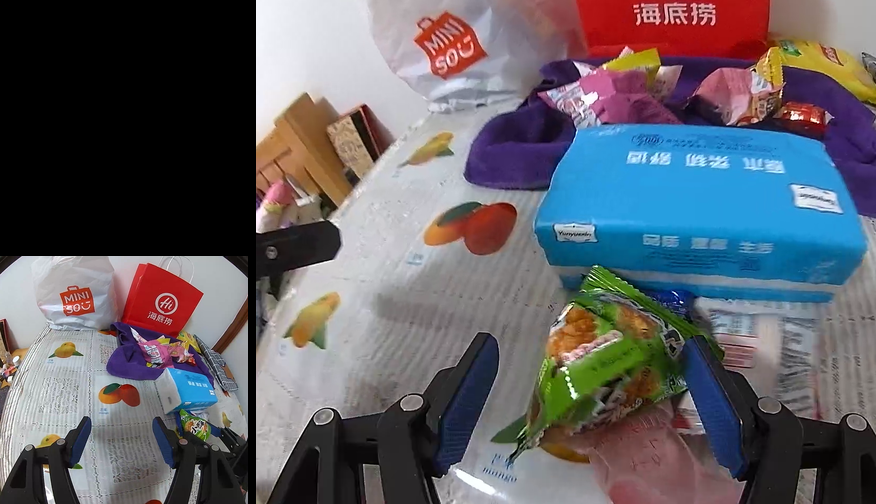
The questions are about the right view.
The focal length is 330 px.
Operator: Figure out whether the blue tissue pack at <700, 213> or the green snack packet at <611, 366> is nearer the camera.
a) the green snack packet b) the blue tissue pack
Robot: a)
Operator: Figure out whether pixel <573, 48> or the fruit-print tablecloth at <384, 319> is nearer the camera.
a) the fruit-print tablecloth at <384, 319> b) pixel <573, 48>
Robot: a)
Operator: Figure out whether the white packet at <764, 340> or the yellow chip bag at <827, 65> is nearer the camera.
a) the white packet b) the yellow chip bag
Robot: a)
